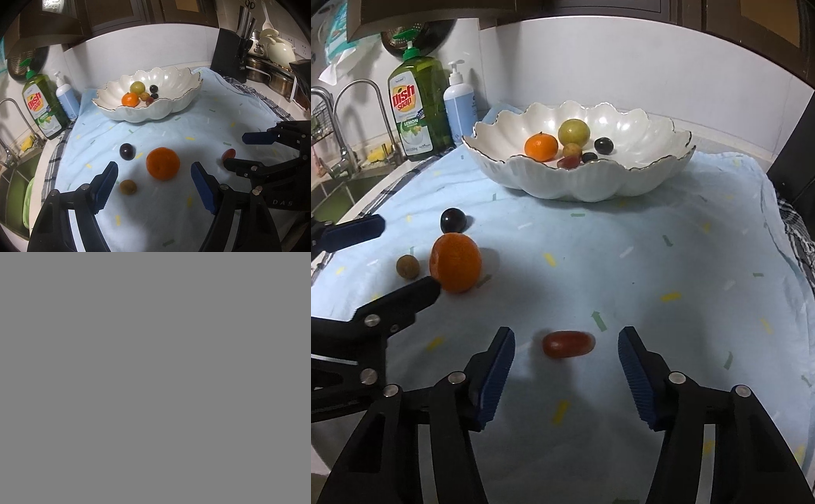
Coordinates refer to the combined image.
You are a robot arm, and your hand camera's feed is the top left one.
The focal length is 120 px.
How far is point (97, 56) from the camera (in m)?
0.315
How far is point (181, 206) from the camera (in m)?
0.123
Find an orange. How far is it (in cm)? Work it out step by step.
Location: (162, 163)
Endpoints: (146, 158), (179, 169)
Span in pixels = √((179 − 146)² + (169 − 158)²) = 35 px
Real span ≈ 4.4 cm
Distance = focal length × real span ÷ span in pixels = 120 × 4.4 ÷ 35 = 15.1 cm
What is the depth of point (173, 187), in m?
0.145
